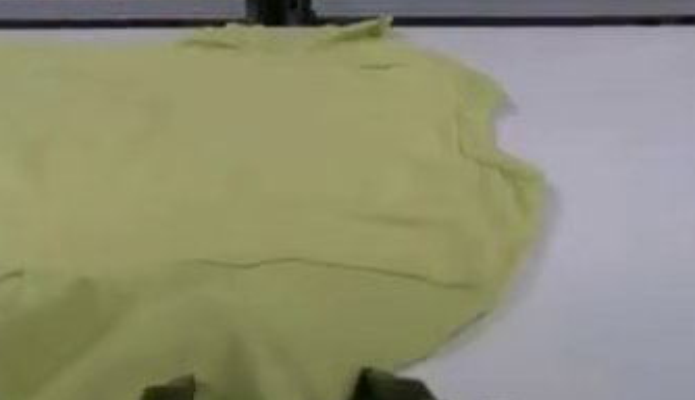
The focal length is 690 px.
<question>Check whether the distance from the camera to the spot at pixel [159, 236] exceeds 21 inches.
1: Yes
2: No</question>
<answer>2</answer>
<question>The spot at pixel [585, 336] or the spot at pixel [42, 65], farther from camera?
1: the spot at pixel [585, 336]
2: the spot at pixel [42, 65]</question>
<answer>2</answer>
<question>From this vantage point, how far off is the spot at pixel [650, 1]?
1: 86.3 inches
2: 44.6 inches</question>
<answer>2</answer>
